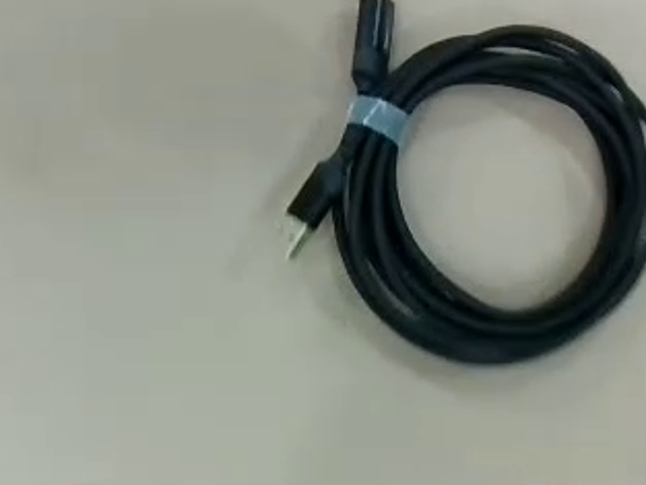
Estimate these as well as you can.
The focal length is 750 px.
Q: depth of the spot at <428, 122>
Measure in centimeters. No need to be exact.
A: 28 cm
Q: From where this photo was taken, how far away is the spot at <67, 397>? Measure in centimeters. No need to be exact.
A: 27 cm
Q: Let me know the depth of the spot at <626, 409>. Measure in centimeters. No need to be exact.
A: 28 cm
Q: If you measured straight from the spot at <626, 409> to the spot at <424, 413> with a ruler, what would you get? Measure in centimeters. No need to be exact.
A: 8 cm
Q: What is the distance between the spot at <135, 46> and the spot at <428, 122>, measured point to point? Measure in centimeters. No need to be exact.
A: 11 cm
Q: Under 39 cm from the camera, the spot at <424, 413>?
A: yes
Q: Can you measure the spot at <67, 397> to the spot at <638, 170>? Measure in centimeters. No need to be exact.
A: 23 cm
